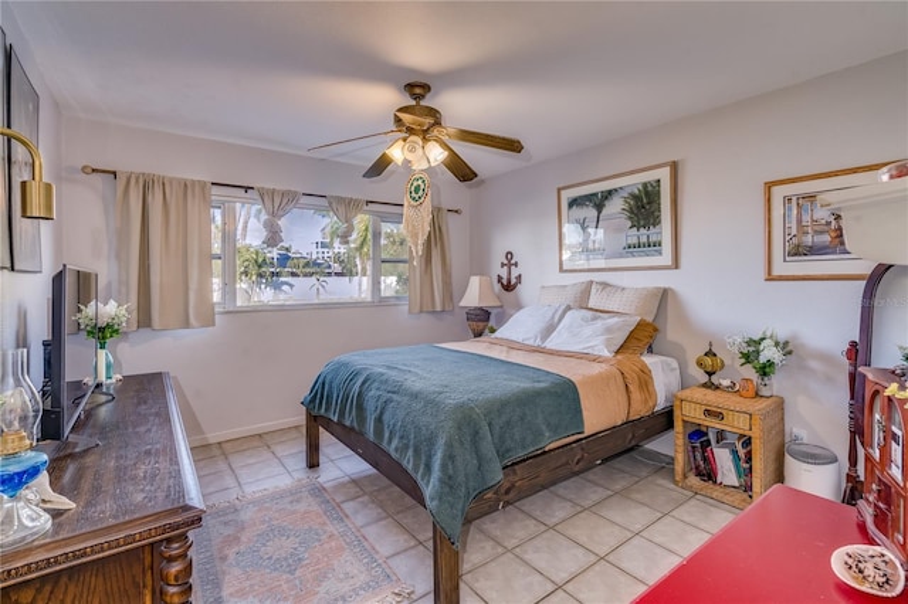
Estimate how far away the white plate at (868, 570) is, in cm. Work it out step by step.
Edges: (830, 561), (906, 577)
Physical span: about 13.7 cm
Apparent span = sqrt((906 - 830)^2 + (577 - 561)^2) = 78 px
Focal length: about 430 px
Distance = focal length * physical span / apparent span = 430 * 13.7 / 78 = 75.5 cm
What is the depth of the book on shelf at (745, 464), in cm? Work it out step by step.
Edges: (744, 435), (745, 491)
Physical span: about 34.8 cm
Apparent span = sqrt((745 - 744)^2 + (491 - 435)^2) = 56 px
Distance = focal length * physical span / apparent span = 430 * 34.8 / 56 = 267.2 cm
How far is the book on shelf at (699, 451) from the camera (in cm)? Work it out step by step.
Edges: (697, 428), (703, 480)
Physical span: about 35.2 cm
Apparent span = sqrt((703 - 697)^2 + (480 - 428)^2) = 52 px
Distance = focal length * physical span / apparent span = 430 * 35.2 / 52 = 291.1 cm
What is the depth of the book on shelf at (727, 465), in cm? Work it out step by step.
Edges: (724, 442), (733, 487)
Physical span: about 29.1 cm
Apparent span = sqrt((733 - 724)^2 + (487 - 442)^2) = 46 px
Distance = focal length * physical span / apparent span = 430 * 29.1 / 46 = 272.0 cm
